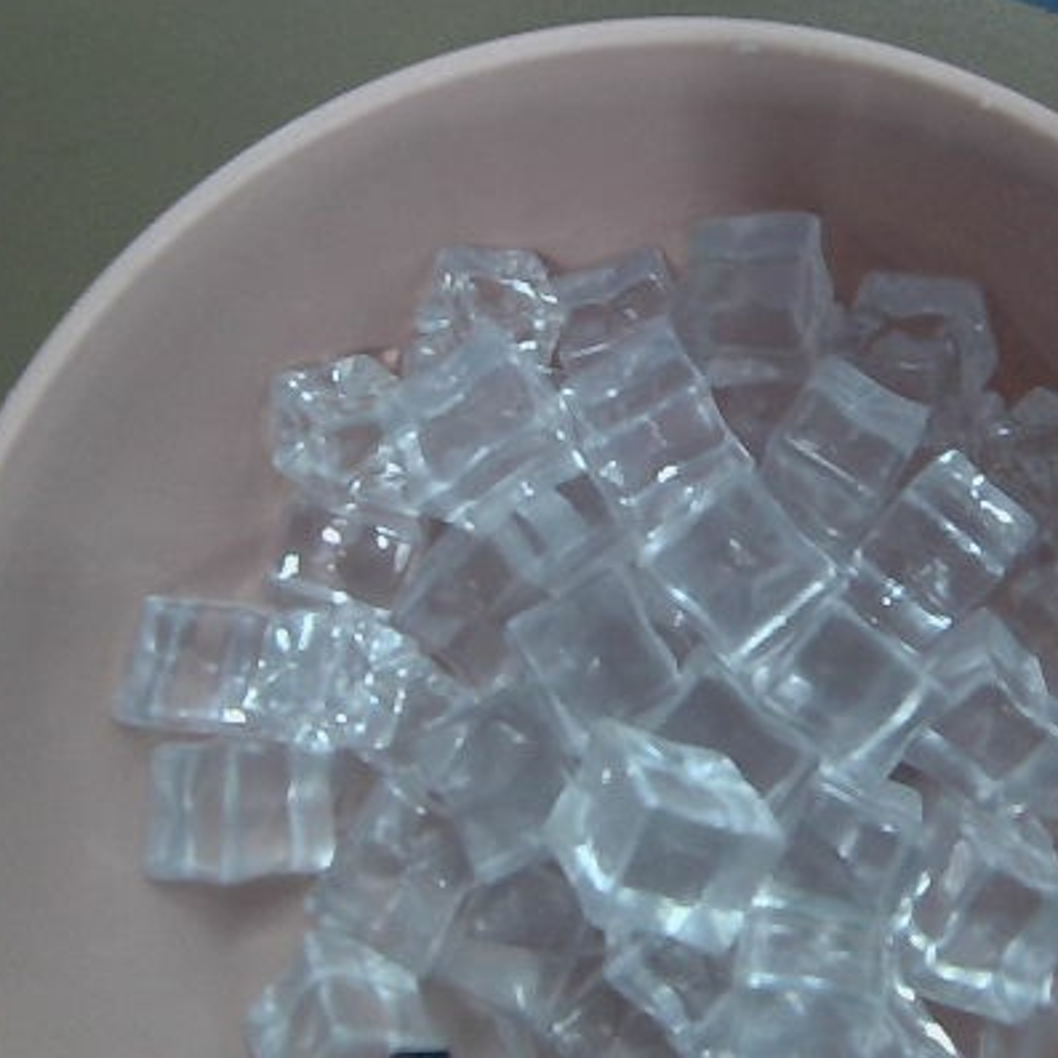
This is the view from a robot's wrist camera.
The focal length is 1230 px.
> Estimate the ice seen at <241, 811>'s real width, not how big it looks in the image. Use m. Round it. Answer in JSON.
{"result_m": 0.03}
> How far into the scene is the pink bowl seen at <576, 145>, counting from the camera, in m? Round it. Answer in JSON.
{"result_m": 0.19}
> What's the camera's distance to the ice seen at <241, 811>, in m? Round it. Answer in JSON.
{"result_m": 0.20}
